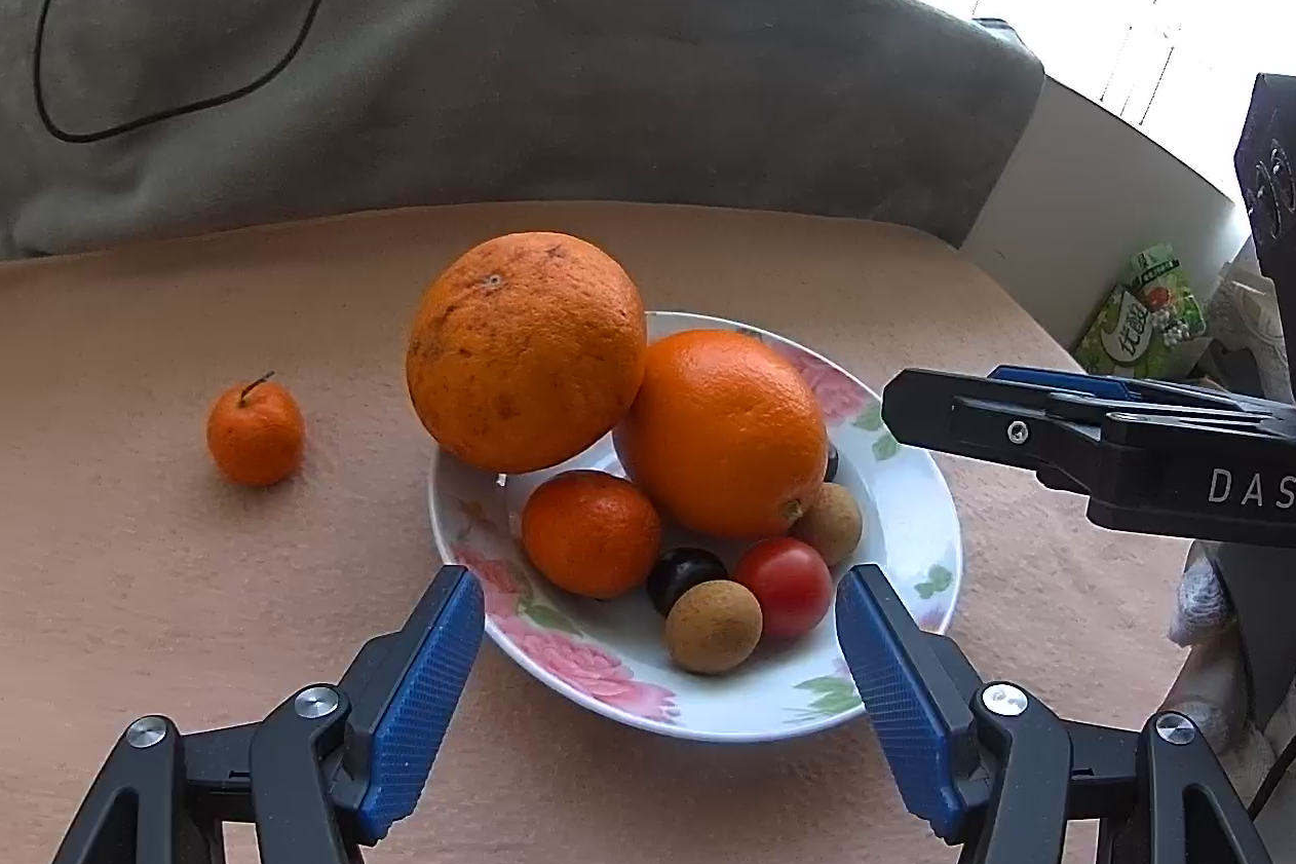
Question: From the camera's view, can you rule out the rougher orange at column 525, row 348 being to the left of the cherry tomato at column 784, row 585?
(A) yes (B) no
Answer: B

Question: To shift a zoomed-in viewing window from the rougher orange at column 525, row 348 over to the small mandarin at column 255, row 435, would the window move right or left?
(A) left (B) right
Answer: A

Question: If I'm looking into the lens and want the cherry tomato at column 784, row 585 moved next to the small mandarin at column 255, row 435, do I move it to my left or right?
(A) left (B) right
Answer: B

Question: With pixel rows counted downward from the top edge, which has the larger row number, the rougher orange at column 525, row 348 or the cherry tomato at column 784, row 585?
(A) the cherry tomato (B) the rougher orange
Answer: A

